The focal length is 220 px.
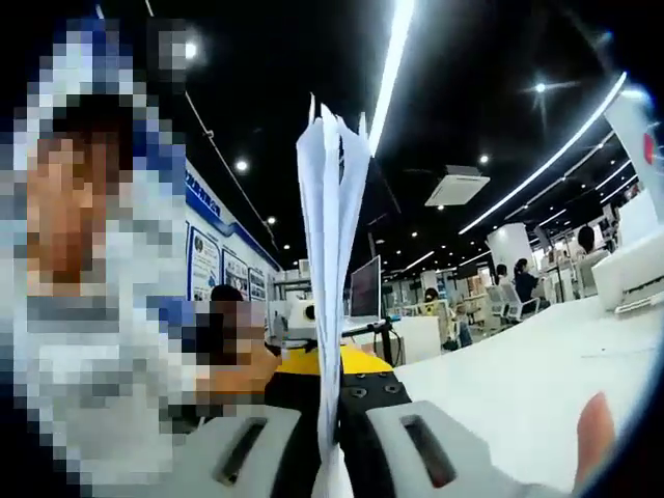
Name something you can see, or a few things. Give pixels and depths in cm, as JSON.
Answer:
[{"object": "monitor", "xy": [365, 288], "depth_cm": 91.8}]

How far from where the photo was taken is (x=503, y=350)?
42.1cm

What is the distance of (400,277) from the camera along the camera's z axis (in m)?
4.798

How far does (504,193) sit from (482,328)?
283.2 cm

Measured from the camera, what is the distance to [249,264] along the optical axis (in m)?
3.707

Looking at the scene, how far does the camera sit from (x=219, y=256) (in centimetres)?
258.8

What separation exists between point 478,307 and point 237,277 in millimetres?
4697

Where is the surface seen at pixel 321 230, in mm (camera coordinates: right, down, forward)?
(-4, -7, 72)

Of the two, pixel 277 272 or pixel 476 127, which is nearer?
pixel 476 127

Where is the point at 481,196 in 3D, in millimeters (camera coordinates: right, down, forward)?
(3053, -1134, 3613)

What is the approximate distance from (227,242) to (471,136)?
3.762 meters

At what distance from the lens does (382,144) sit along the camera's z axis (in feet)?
8.178

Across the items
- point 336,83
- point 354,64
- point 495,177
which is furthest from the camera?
point 495,177

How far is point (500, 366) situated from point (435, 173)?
3.262 m

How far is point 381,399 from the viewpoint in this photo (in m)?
0.067

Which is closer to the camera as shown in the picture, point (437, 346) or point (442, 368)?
point (442, 368)

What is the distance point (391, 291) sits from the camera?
4638 mm

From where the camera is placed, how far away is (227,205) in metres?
3.008
